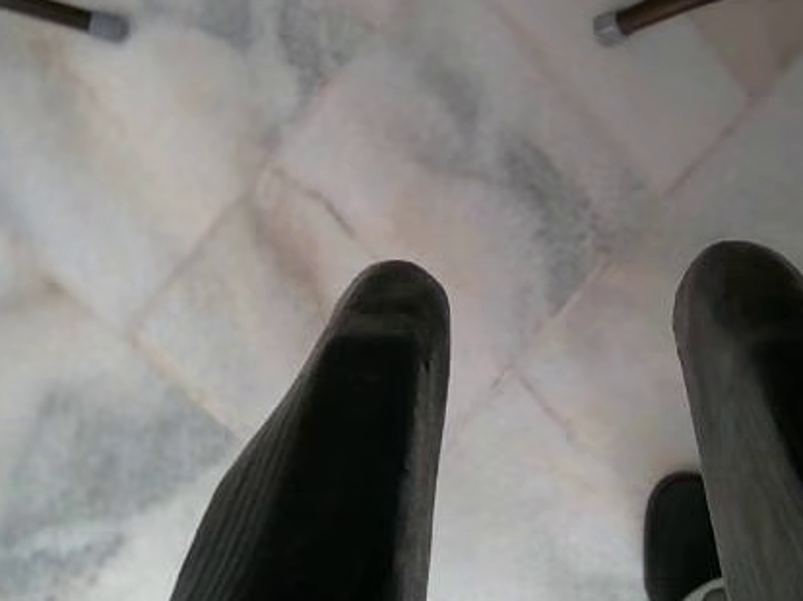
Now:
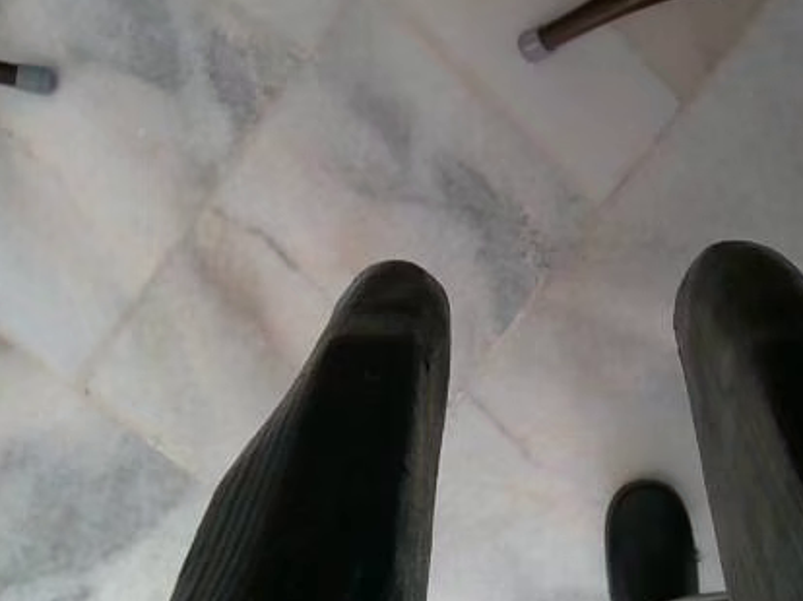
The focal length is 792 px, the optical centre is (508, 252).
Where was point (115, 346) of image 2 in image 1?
[166, 298]
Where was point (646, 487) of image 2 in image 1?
[689, 479]
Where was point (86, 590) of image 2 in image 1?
[120, 538]
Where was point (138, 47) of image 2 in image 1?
[211, 3]
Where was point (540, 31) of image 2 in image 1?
[617, 16]
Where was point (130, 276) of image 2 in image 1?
[187, 230]
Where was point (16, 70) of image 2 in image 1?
[89, 17]
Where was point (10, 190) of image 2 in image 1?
[73, 136]
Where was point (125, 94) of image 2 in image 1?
[194, 48]
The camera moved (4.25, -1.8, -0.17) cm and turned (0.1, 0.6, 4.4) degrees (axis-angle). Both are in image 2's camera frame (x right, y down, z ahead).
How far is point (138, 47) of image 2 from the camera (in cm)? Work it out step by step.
Match in image 1: (211, 3)
Lens distortion: small
With the camera's turn undone = (211, 3) rotated by (-0.1, -0.6, -4.4) degrees = (183, 27)
Parallax in x = 183 − 138 = 45 px
Pixels from centre = 183 − 508 = -325 px
Depth = (focal length × move right − pixels from centre × move ahead) / parallax = (792 × 4.25 − (-325) × (-0.17)) / 45 = (3366 − 55.25) / 45 = 3310.75 / 45 = 73.6 cm
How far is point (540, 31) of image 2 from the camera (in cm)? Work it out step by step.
Match in image 1: (617, 16)
Lens distortion: small
With the camera's turn undone = (617, 16) rotated by (-0.1, -0.6, -4.4) degrees = (590, 10)
Parallax in x = 590 − 540 = 50 px
Pixels from centre = 590 − 508 = 82 px
Depth = (focal length × move right − pixels from centre × move ahead) / parallax = (792 × 4.25 − 82 × (-0.17)) / 50 = (3366 − (-13.94)) / 50 = 3379.94 / 50 = 67.6 cm
